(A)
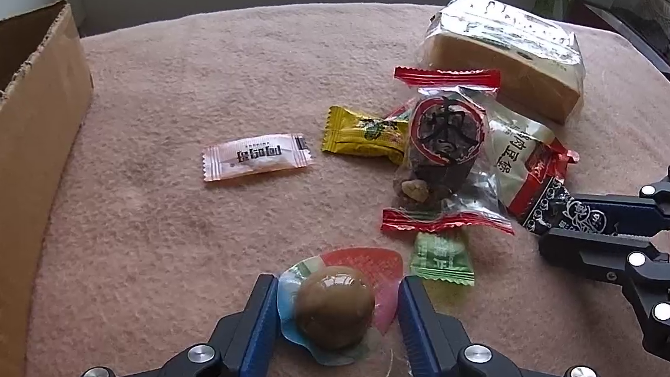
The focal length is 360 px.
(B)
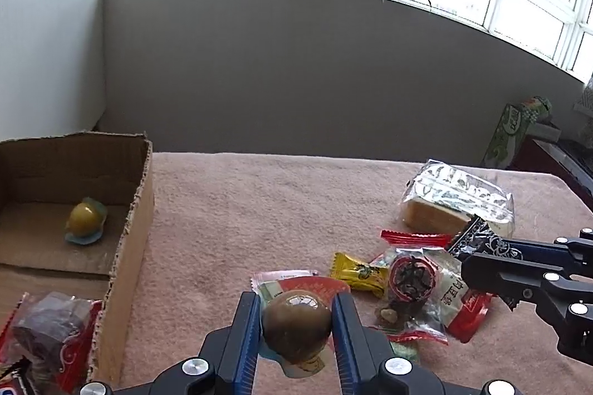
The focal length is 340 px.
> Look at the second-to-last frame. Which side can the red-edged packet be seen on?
right
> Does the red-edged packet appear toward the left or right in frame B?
left
